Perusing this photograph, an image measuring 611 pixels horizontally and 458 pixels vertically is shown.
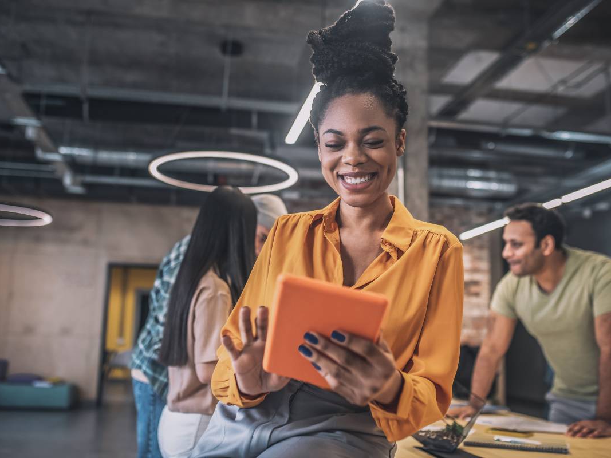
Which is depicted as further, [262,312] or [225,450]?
[225,450]

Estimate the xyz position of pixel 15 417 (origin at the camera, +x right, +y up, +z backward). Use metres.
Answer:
(-4.75, -3.09, -8.90)

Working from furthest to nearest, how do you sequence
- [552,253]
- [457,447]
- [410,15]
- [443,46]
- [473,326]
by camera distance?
[473,326]
[443,46]
[410,15]
[552,253]
[457,447]

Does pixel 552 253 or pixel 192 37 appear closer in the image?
pixel 552 253

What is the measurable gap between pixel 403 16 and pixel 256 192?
8.28ft

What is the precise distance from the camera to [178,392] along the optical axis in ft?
7.01

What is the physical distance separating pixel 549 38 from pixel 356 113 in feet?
14.7

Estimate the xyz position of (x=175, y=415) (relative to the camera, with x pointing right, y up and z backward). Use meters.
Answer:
(-0.50, -0.72, -2.12)

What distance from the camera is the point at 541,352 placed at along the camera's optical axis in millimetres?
12869

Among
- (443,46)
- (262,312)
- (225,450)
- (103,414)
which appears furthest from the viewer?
(103,414)

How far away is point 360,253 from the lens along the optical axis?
1.24 meters

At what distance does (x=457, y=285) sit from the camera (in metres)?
1.12

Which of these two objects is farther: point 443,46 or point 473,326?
point 473,326

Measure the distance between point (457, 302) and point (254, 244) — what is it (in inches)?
52.5

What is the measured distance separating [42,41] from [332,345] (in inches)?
289

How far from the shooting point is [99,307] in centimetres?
1110

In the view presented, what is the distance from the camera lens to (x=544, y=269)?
309 cm

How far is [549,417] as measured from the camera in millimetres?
3248

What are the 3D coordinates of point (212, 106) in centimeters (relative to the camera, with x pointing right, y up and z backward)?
(-127, 167, -746)

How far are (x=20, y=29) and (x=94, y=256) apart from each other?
570cm

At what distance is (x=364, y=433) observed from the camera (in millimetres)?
1096

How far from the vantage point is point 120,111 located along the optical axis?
733 centimetres

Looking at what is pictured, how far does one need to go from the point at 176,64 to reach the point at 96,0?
2.14m
